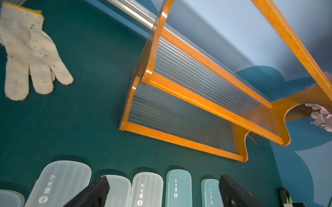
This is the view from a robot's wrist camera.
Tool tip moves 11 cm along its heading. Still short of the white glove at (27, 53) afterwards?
Yes
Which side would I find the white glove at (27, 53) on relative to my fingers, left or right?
Hmm, left.
